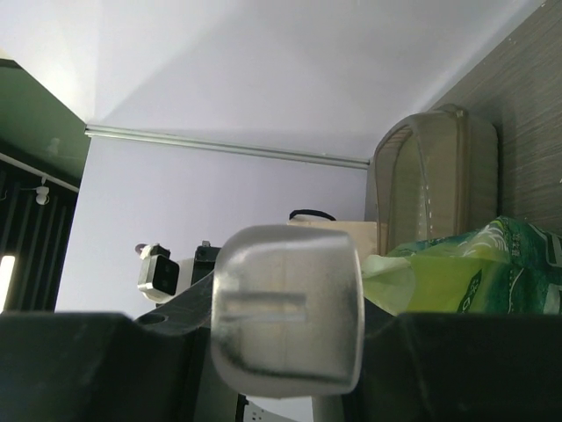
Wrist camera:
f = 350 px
Pixel (127, 18) vs pixel (193, 131): is the first one farther from the camera? True or false?
Answer: False.
Measure how far pixel (127, 18) and pixel (48, 182) are from each other.
Answer: Approximately 2749 mm.
the depth at pixel (101, 37)?
Answer: Approximately 680 mm.
Next, the distance between pixel (193, 131) and pixel (101, 37).
Answer: Approximately 451 mm.
